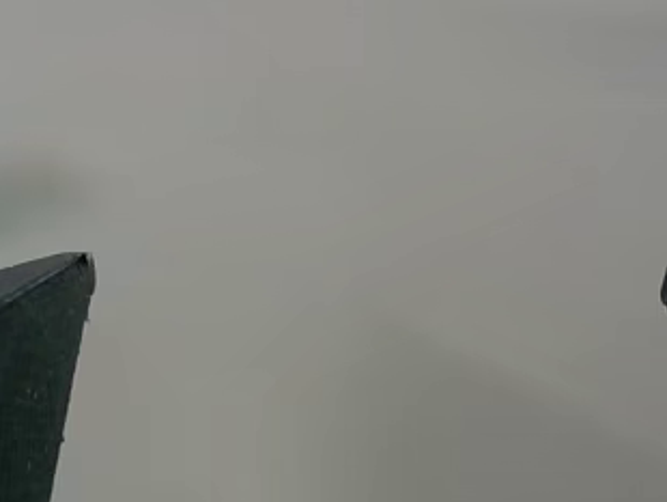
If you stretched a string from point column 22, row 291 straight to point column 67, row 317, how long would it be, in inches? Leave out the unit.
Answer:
0.5
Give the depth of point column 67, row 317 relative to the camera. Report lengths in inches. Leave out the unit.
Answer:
3.6
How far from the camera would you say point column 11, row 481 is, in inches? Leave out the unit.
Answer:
2.9
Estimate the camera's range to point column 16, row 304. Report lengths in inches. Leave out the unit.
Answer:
3.0
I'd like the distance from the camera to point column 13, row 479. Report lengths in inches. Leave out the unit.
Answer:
2.9
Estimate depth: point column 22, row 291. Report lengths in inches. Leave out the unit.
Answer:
3.2
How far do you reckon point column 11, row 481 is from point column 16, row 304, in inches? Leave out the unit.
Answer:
0.6
